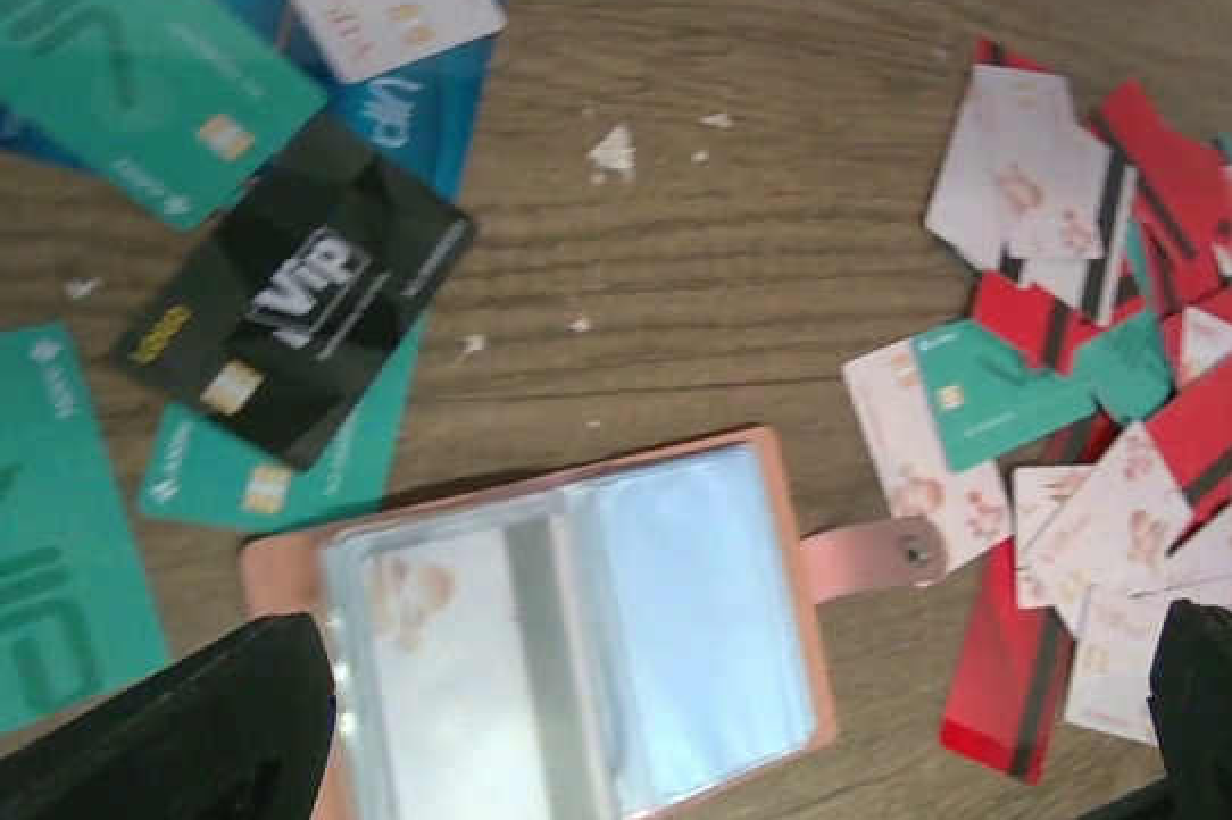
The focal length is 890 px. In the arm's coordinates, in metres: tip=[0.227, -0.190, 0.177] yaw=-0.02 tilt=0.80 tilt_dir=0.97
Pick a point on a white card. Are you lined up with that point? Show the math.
White card: at (967, 503)
Spot straight below the gripper: (442, 587)
Offset right in the image ≈ 0.193 m
Offset up in the image ≈ 0.023 m
Image right, in the arm's axes = (cos(yaw), sin(yaw)) = (cos(-0.02), sin(-0.02)) = (1.000, -0.020)
Image up, in the arm's axes = (-sin(yaw), cos(yaw)) = (0.020, 1.000)
Move = offset right × image right + offset up × image up = 0.193 × (1.000, -0.020) + 0.023 × (0.020, 1.000) = (0.193, 0.019) m
Target = tip + move = (0.227, -0.190) + (0.193, 0.019) = (0.420, -0.171) m
Length of the move = √(0.193² + 0.019²) = 0.194 m
Lined up (within 0.02 m)? 0.194 ≥ 0.02, so no
